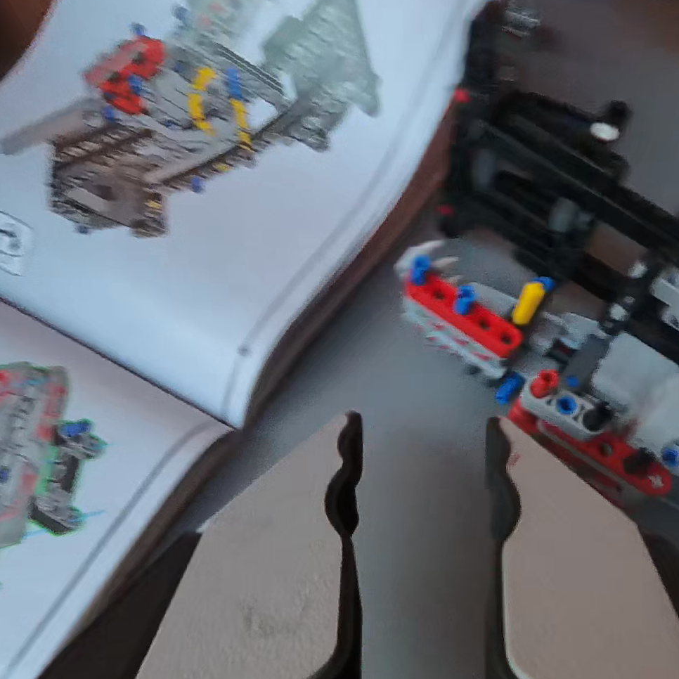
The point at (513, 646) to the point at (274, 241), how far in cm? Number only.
15.6
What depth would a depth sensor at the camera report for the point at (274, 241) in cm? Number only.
19.9
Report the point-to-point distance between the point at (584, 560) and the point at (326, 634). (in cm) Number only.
4.1
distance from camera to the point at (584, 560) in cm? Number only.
7.7
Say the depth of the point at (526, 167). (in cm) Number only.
17.1
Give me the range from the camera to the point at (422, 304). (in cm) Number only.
17.8
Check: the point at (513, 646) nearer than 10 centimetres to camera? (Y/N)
Y.
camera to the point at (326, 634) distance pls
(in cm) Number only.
7.0
